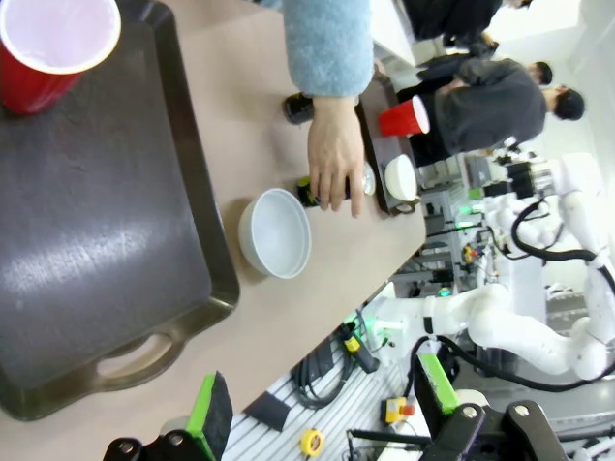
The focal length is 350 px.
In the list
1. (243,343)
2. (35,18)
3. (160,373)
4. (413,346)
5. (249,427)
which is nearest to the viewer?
(35,18)

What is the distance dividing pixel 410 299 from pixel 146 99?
2.732ft

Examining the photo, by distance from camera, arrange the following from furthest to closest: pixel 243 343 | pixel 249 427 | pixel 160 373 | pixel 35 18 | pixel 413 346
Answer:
pixel 413 346
pixel 249 427
pixel 243 343
pixel 160 373
pixel 35 18

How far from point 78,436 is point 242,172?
379 millimetres

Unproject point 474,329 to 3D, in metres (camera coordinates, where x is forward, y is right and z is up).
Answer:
(0.790, 0.419, -0.246)

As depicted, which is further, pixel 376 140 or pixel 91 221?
pixel 376 140

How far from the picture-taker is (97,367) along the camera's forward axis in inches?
10.88

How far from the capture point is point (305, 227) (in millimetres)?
490

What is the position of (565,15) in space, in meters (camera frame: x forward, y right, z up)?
(2.542, 2.826, 2.367)

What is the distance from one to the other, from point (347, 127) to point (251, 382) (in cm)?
35.8

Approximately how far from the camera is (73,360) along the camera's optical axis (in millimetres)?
256

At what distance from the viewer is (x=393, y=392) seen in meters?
1.049

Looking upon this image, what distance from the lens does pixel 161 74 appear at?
0.369m

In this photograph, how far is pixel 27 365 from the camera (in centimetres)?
21.5

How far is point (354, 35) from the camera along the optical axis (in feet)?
1.184

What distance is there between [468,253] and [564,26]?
129.09 inches

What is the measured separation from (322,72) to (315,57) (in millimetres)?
20

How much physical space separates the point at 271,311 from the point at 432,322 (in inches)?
21.77

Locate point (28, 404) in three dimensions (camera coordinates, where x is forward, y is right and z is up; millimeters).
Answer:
(205, -238, -148)

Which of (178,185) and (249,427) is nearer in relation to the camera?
(178,185)

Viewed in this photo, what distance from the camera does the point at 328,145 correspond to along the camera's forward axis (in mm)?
454

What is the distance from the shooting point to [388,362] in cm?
95.0

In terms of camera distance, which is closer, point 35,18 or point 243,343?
point 35,18
